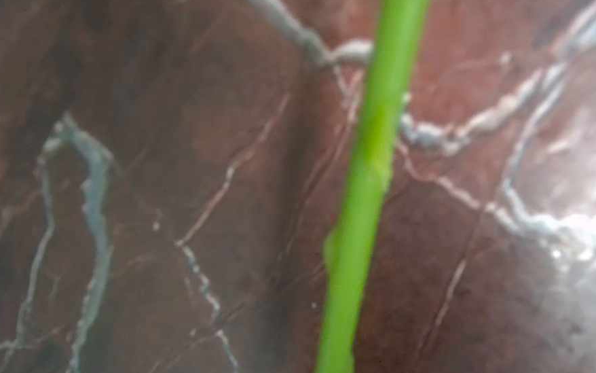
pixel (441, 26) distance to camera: 0.060m
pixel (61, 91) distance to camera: 0.074m
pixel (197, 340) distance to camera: 0.083m
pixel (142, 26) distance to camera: 0.069m
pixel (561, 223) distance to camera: 0.064m
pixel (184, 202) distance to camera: 0.075m
